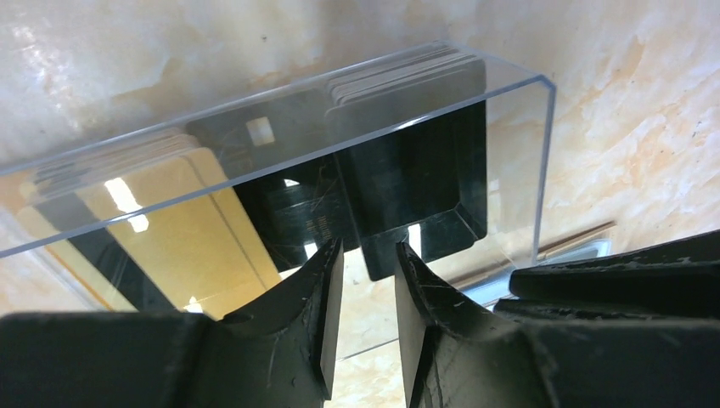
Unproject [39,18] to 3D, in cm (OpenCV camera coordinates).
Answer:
(-10.1, -5.7, 11.3)

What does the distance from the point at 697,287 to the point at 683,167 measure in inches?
8.06

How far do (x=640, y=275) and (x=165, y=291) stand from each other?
0.176 m

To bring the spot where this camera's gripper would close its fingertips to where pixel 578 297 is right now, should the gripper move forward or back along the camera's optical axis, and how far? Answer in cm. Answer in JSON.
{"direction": "back", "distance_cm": 3.6}

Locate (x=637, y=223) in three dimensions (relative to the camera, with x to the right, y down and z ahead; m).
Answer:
(0.195, 0.014, 0.261)

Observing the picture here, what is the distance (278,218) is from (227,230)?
0.070ft

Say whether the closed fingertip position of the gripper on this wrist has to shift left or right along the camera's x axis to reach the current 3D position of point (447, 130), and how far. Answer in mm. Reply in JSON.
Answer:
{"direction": "right", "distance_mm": 35}

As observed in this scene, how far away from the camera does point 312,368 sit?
0.078 m

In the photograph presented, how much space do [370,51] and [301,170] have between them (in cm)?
5.5

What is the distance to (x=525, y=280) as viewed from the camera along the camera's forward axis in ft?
0.429

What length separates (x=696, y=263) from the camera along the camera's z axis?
3.50 inches

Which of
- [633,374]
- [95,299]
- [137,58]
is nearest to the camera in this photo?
[633,374]

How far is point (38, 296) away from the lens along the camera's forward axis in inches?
6.49

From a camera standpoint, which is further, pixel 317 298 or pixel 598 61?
pixel 598 61

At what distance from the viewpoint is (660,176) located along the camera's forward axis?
238 mm

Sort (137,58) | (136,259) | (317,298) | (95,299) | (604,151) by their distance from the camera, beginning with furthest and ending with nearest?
(604,151) → (95,299) → (136,259) → (137,58) → (317,298)

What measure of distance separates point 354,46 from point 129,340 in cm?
13.4

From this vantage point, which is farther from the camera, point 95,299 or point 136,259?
point 95,299

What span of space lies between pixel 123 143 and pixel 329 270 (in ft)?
0.312

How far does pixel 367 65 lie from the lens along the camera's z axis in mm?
147

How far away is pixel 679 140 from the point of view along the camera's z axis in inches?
8.83

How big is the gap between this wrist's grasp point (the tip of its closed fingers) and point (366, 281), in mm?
73

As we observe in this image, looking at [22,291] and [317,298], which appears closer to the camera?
[317,298]

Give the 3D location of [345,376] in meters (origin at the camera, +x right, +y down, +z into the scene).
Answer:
(-0.015, 0.125, 0.267)

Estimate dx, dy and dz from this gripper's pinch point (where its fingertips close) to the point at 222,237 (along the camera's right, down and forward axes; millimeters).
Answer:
(-60, -5, 5)

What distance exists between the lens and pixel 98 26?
4.63 inches

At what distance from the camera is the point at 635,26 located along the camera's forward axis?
0.563ft
